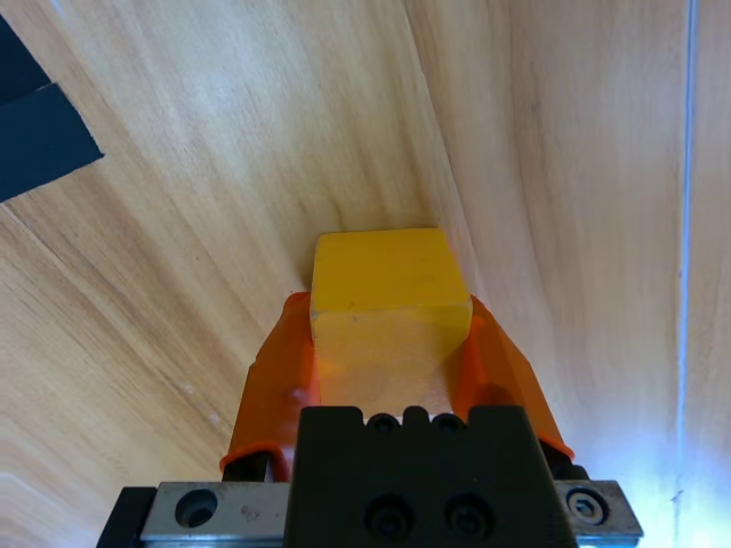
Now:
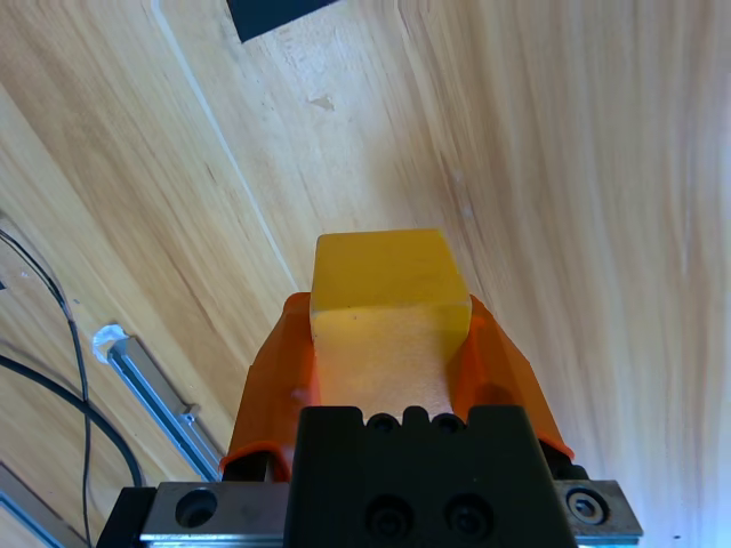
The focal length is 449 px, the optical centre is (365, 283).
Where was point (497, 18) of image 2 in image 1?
[171, 238]
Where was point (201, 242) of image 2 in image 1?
out of view
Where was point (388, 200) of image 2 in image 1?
[116, 415]
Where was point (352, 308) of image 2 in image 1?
moved
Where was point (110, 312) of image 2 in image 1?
out of view
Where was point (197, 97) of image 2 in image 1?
out of view
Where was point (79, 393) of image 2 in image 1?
out of view
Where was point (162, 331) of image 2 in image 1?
out of view
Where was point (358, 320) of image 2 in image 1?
moved
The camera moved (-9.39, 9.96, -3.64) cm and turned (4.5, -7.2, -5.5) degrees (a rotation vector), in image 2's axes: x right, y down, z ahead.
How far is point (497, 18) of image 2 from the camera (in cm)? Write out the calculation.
In image 1: (171, 238)
Lens distortion: small
With the camera's turn undone = (171, 238) rotated by (-4.5, 7.2, 5.5) degrees = (239, 260)
Parallax in x = 239 - 497 = -258 px
Pixels from centre = 239 - 365 = -126 px
Depth = (focal length * move right - pixels from centre * move ahead) / parallax = (449 * (-9.39) - (-126) * (-3.64)) / (-258) = (-4216.11 - 458.64) / (-258) = -4674.75 / (-258) = 18.1 cm
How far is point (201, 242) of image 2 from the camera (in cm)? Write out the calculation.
In image 1: out of view, so can't triangulate
Depth ~ 24.3 cm
